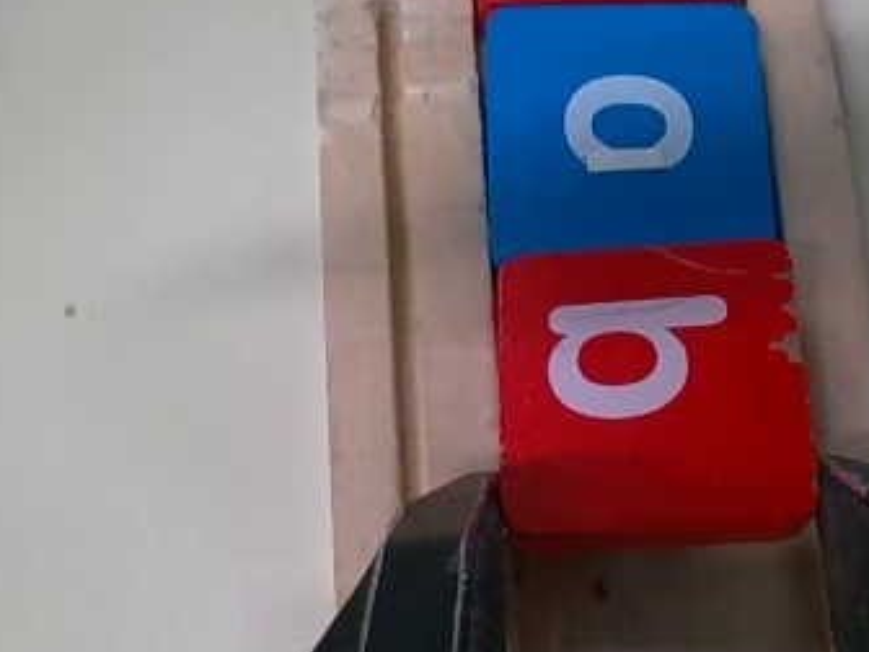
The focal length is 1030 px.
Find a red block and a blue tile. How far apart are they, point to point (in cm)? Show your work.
Red block: at (650, 373), depth: about 10.0 cm
Blue tile: at (645, 91), depth: about 12.2 cm
Difference across the image: about 3.6 cm
Depth difference = 12.2 - 10.0 = 2.2 cm
Distance = sqrt(difference across the image^2 + depth difference^2) = sqrt(3.6^2 + 2.2^2) = 4.2 cm
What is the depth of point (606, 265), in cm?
10.7
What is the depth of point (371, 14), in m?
0.131
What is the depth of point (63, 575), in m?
0.119
